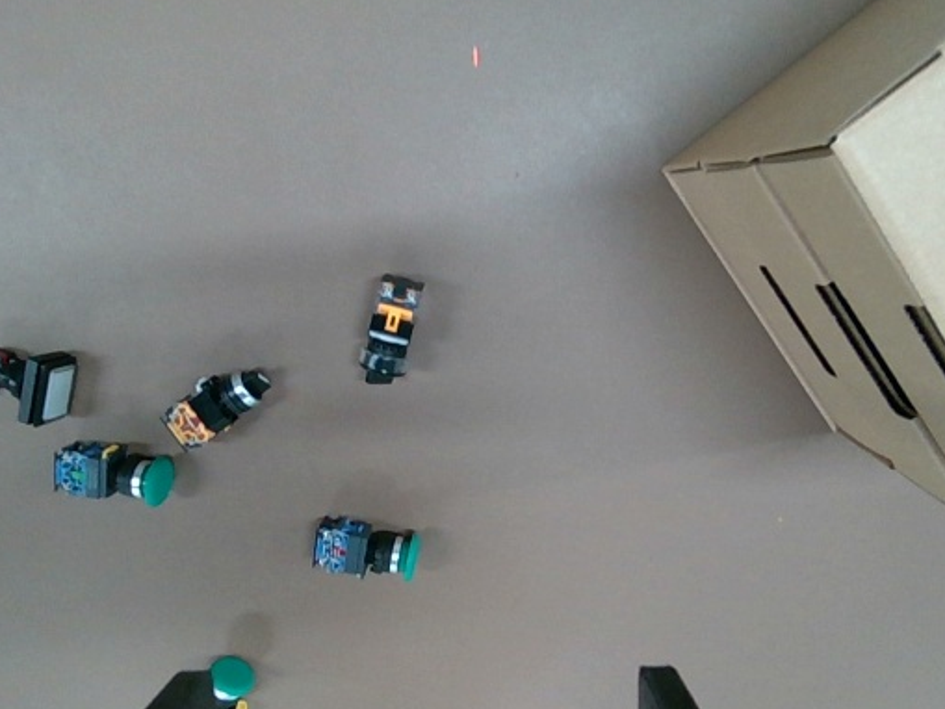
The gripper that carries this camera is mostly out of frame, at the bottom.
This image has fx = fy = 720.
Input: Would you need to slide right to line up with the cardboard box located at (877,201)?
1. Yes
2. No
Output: 1
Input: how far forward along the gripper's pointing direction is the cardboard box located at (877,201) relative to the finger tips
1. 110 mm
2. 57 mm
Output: 1
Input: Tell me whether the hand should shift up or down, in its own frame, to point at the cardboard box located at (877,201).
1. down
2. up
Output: 2
